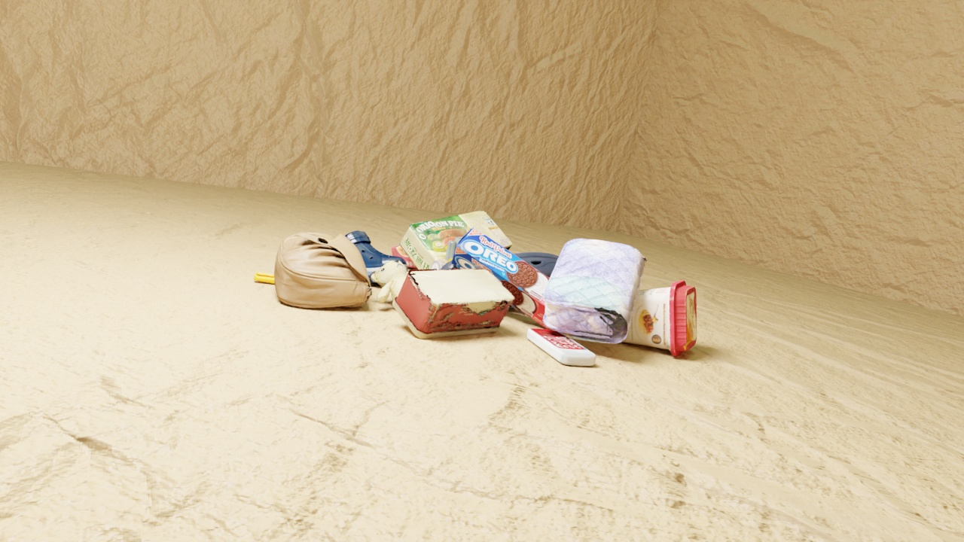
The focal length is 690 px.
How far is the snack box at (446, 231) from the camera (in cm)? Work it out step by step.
Opposite edges: (403, 250), (502, 230)
Physical span parallel to the image plane ≈ 21.8 cm
Span in pixels = sqrt((502 - 403)^2 + (250 - 230)^2) = 101 px
Distance from the camera = focal length * physical span / span in pixels = 690 * 21.8 / 101 = 148.9 cm
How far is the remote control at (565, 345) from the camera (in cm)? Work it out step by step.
Opposite edges: (527, 331), (594, 365)
Physical span parallel to the image plane ≈ 11.0 cm
Span in pixels = sqrt((594 - 527)^2 + (365 - 331)^2) = 75 px
Distance from the camera = focal length * physical span / span in pixels = 690 * 11.0 / 75 = 101.2 cm
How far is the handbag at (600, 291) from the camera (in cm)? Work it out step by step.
Opposite edges: (604, 240), (579, 338)
Physical span parallel to the image plane ≈ 15.8 cm
Span in pixels = sqrt((604 - 579)^2 + (338 - 240)^2) = 101 px
Distance from the camera = focal length * physical span / span in pixels = 690 * 15.8 / 101 = 107.9 cm
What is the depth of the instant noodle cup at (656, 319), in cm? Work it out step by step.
Opposite edges: (676, 281), (676, 356)
Physical span parallel to the image plane ≈ 12.3 cm
Span in pixels = 356 - 281 = 75 px
Distance from the camera = focal length * physical span / span in pixels = 690 * 12.3 / 75 = 113.2 cm
